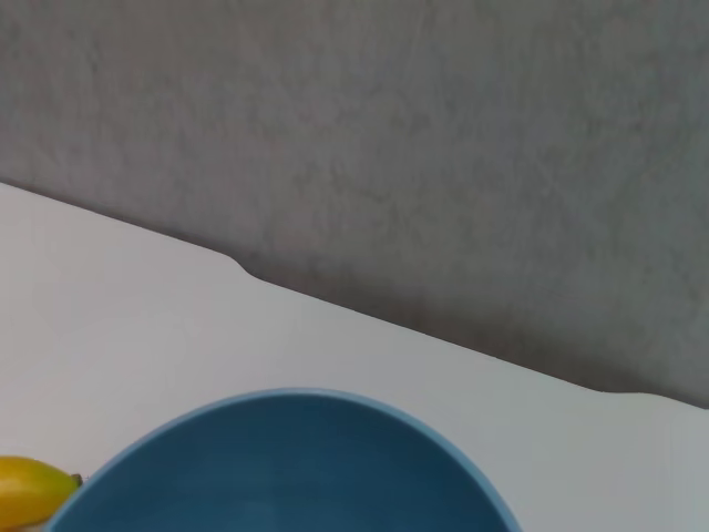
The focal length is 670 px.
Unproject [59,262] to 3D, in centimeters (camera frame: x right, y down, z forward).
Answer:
(-28.1, -0.5, 62.8)

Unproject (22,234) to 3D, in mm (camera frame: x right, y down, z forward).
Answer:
(-334, -33, 668)

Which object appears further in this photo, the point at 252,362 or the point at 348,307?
the point at 348,307

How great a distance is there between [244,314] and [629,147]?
33.4 centimetres

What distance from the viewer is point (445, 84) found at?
0.509 meters

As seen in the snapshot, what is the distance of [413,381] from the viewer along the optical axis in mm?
521

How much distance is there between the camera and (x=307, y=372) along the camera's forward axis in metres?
0.515

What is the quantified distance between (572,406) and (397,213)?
0.209 metres

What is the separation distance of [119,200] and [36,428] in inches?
13.00

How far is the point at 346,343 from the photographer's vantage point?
0.559 metres

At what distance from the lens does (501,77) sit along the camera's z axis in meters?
0.491

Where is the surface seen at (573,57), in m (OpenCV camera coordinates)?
(0.145, -0.145, 0.466)

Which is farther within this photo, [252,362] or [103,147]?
[103,147]

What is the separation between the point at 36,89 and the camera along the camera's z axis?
2.253ft

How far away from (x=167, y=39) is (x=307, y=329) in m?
0.283

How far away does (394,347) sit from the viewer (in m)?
0.563

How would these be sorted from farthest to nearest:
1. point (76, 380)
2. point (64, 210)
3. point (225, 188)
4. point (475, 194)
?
1. point (64, 210)
2. point (225, 188)
3. point (475, 194)
4. point (76, 380)

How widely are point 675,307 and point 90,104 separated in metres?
0.560

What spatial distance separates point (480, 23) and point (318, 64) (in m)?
0.135

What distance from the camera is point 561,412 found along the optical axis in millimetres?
509

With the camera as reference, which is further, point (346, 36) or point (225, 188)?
point (225, 188)

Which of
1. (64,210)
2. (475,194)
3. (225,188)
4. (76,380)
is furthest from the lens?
(64,210)

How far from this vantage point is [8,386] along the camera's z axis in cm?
46.2
